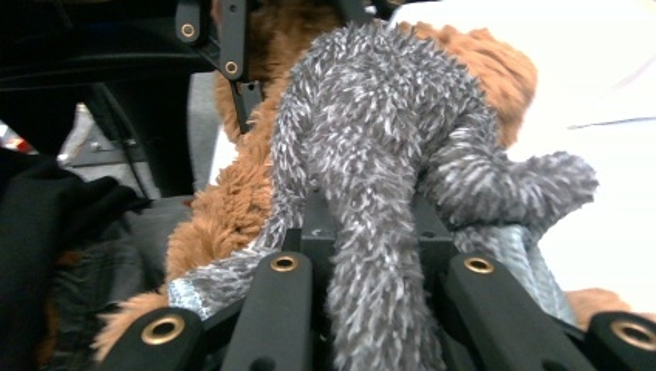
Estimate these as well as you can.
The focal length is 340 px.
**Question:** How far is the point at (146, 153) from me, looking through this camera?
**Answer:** 44.8 centimeters

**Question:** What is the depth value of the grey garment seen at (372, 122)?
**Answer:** 9.0 centimeters

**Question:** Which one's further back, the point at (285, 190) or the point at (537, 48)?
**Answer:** the point at (537, 48)

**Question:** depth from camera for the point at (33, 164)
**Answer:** 27.0 centimeters

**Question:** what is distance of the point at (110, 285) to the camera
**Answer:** 26.4 centimeters

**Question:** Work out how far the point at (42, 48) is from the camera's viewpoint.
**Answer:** 34.6 centimeters

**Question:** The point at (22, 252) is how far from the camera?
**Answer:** 20.4 centimeters

